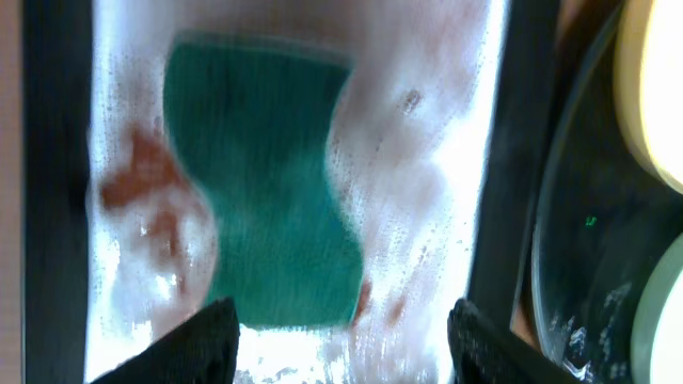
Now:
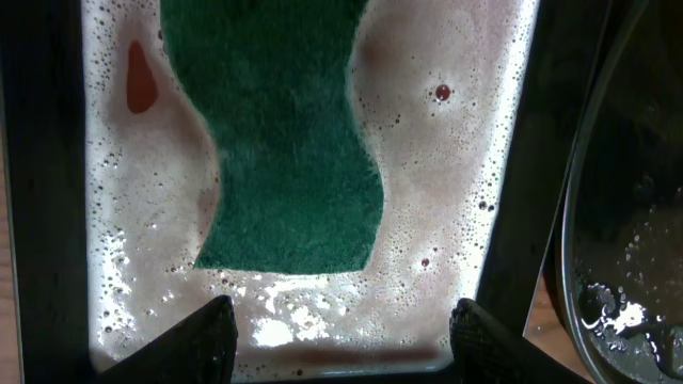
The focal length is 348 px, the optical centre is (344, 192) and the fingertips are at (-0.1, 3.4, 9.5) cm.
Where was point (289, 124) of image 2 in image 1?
[275, 196]
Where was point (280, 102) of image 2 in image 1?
[266, 177]
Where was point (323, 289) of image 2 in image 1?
[312, 345]
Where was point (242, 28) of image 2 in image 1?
[234, 113]
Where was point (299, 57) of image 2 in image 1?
[283, 136]
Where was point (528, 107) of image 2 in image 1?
[495, 163]
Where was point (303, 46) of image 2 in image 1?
[286, 127]
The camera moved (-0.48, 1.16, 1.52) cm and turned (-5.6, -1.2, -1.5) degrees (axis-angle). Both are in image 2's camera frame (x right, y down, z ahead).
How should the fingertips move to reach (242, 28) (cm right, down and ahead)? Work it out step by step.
Match in image 1: (234, 113)
Lens distortion: small
Corrected for the turn = (234, 113) rotated by (5.6, 1.2, 1.5) degrees = (242, 74)
Parallax in y = 74 - 28 = 46 px
Pixels from centre = 74 - 192 = -118 px
Depth = (focal length × move down - pixels from centre × move ahead) / parallax = (348 × 1.16 - (-118) × 1.52) / 46 = (403.68 - (-179.36)) / 46 = 583.04 / 46 = 12.7 cm
Right of the camera = (x - centre x) × depth / focal length = (242 - 344) × 12.7 / 348 = -3.7 cm
Down from the camera = (y - centre y) × depth / focal length = (28 - 192) × 12.7 / 348 = -6.0 cm
Offset = (right, down, depth) - fingertips = (-3.7, -6.0, 12.7) - (-0.1, 3.4, 9.5) = (-3.6, -9.4, 3.2) cm
Is that point where the fingertips would close? no
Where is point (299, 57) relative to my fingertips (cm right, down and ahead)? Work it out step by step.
Match in image 1: (283, 136)
Lens distortion: small
Corrected for the turn = (283, 136) rotated by (5.6, 1.2, 1.5) degrees = (291, 99)
Parallax in y = 99 - 57 = 42 px
Pixels from centre = 99 - 192 = -93 px
Depth = (focal length × move down - pixels from centre × move ahead) / parallax = (348 × 1.16 - (-93) × 1.52) / 42 = (403.68 - (-141.36)) / 42 = 545.04 / 42 = 13.0 cm
Right of the camera = (x - centre x) × depth / focal length = (299 - 344) × 13.0 / 348 = -1.7 cm
Down from the camera = (y - centre y) × depth / focal length = (57 - 192) × 13.0 / 348 = -5.0 cm
Offset = (right, down, depth) - fingertips = (-1.7, -5.0, 13.0) - (-0.1, 3.4, 9.5) = (-1.6, -8.4, 3.5) cm
Is that point where the fingertips would close? no
